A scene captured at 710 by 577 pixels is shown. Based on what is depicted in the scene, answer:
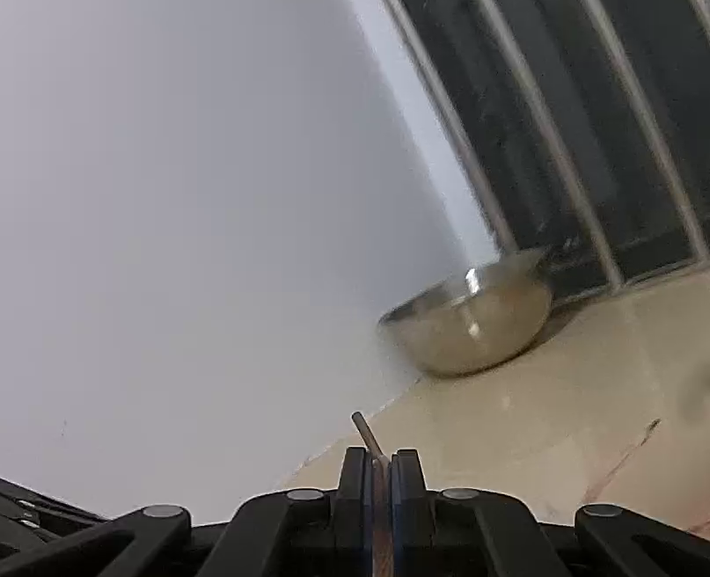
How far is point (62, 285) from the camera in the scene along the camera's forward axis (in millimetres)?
543

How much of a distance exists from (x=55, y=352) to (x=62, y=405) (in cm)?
4.7

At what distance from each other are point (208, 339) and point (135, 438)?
130mm

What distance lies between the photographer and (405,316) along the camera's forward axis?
81.4cm

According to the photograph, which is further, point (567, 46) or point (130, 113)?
point (567, 46)

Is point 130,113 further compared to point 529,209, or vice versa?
point 529,209

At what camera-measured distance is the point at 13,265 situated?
0.51 meters

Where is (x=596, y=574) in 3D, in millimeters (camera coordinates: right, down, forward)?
(31, 37, 74)

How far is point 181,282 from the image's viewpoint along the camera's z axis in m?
0.63

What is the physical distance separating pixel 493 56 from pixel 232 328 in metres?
0.50

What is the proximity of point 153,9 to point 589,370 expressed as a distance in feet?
2.00

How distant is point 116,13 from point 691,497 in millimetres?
698

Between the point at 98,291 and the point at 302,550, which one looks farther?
the point at 98,291

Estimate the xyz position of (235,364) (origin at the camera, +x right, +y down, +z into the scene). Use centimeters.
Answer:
(-12.1, 7.6, 65.4)

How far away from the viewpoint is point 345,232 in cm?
81.8

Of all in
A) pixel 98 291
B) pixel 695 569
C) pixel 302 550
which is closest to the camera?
pixel 695 569

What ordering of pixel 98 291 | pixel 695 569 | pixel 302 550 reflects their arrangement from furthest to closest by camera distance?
pixel 98 291 > pixel 302 550 > pixel 695 569

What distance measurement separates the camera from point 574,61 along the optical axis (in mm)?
757

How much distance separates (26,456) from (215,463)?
18.9cm

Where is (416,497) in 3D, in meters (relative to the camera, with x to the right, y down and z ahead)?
(0.009, 0.032, 0.097)

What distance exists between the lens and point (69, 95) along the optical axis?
58.7cm

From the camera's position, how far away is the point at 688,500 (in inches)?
11.28

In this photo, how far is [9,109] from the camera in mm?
537
